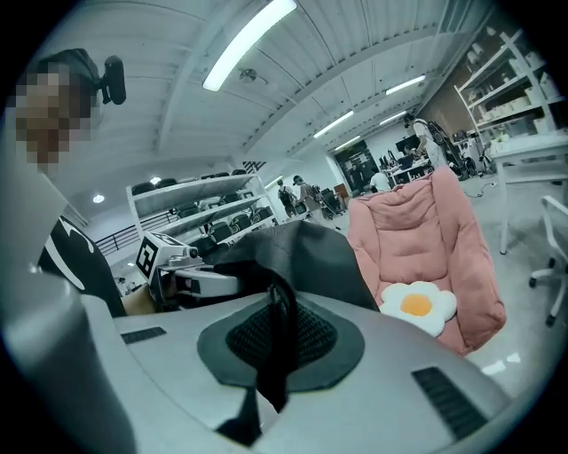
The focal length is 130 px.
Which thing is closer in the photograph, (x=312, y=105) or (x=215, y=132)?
(x=215, y=132)

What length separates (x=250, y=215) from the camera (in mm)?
2397

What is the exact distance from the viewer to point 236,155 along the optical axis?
2.837 meters

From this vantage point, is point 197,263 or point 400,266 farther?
point 400,266

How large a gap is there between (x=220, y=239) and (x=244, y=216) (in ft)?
1.907

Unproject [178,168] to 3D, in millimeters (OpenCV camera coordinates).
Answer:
(-2055, -1114, 2084)

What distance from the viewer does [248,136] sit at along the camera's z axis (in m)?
2.752

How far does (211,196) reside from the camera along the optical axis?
2.239 m

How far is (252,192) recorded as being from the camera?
2.501 meters

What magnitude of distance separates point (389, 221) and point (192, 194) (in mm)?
2338

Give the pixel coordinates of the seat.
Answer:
(426,235)

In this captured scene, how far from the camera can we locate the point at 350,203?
2.768 ft

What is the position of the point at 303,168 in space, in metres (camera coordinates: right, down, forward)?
(0.730, -2.224, 4.925)

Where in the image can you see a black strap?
(277,341)

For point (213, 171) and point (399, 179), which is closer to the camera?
point (213, 171)

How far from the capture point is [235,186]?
2470 mm

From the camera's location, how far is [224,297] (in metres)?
0.166

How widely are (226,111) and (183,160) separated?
4.074ft

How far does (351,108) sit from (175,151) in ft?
14.977
